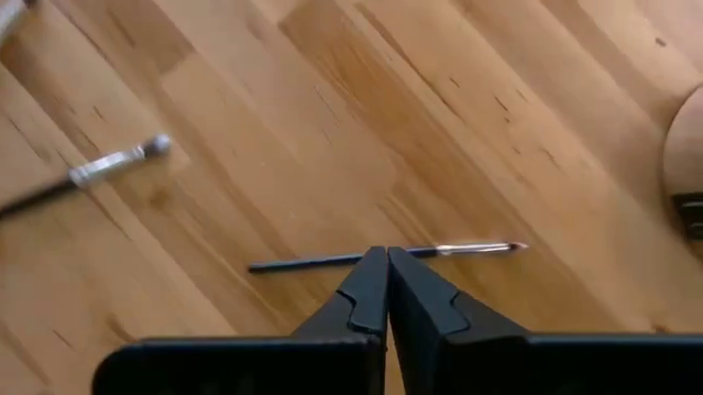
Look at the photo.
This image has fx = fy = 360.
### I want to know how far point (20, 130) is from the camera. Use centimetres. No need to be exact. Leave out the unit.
21

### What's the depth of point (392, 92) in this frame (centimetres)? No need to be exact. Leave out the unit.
21

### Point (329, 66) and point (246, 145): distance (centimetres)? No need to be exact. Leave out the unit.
7

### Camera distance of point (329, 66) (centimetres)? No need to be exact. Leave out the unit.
21

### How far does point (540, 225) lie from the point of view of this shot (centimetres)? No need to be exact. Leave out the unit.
21

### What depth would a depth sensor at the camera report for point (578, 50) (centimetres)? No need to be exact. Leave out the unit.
22

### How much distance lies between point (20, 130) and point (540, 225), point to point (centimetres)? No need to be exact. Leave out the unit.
30

